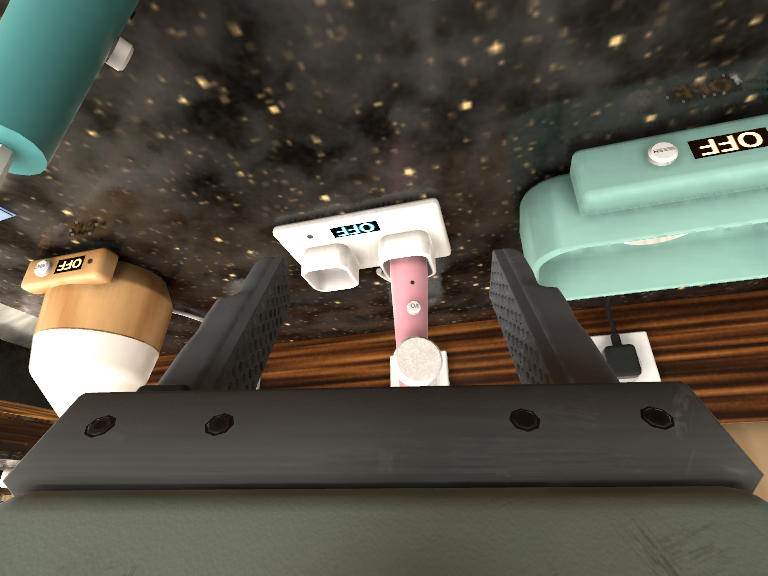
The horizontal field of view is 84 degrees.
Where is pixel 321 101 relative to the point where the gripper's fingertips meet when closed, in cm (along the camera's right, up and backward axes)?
(-4.3, 12.0, -12.0)

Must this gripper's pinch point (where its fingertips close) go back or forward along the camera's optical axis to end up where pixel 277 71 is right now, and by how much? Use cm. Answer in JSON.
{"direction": "forward", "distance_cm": 10.0}

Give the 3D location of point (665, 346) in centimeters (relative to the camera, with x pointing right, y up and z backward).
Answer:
(36.1, -7.5, -54.8)

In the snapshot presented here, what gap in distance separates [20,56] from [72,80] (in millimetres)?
14

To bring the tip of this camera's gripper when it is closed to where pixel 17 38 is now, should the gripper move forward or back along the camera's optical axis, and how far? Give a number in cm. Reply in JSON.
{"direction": "back", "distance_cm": 2.9}

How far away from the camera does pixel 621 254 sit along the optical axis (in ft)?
1.297

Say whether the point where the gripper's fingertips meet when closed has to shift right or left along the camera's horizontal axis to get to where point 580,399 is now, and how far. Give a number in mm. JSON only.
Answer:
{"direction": "right", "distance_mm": 32}

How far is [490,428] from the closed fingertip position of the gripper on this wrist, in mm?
101

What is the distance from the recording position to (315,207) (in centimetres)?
38.6

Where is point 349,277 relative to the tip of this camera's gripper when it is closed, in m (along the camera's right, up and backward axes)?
(-0.038, 0.006, -0.286)

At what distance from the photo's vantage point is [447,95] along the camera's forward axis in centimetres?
28.1

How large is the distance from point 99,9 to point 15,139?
0.065 metres

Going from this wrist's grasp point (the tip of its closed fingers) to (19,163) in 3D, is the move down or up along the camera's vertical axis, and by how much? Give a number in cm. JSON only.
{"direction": "up", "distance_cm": 3.6}

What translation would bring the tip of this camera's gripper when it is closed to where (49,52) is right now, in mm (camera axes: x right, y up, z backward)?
(-110, 72, 25)

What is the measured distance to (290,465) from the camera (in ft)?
0.209

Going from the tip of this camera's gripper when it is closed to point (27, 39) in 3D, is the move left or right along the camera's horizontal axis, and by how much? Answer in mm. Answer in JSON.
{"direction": "left", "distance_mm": 115}

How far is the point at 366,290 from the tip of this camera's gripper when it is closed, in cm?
37.4

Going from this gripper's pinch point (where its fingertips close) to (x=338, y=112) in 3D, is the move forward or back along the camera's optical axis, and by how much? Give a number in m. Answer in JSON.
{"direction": "forward", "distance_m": 0.128}

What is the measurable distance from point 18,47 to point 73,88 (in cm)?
1.6

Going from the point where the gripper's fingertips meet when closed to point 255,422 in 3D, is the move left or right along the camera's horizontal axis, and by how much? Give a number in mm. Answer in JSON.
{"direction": "left", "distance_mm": 23}
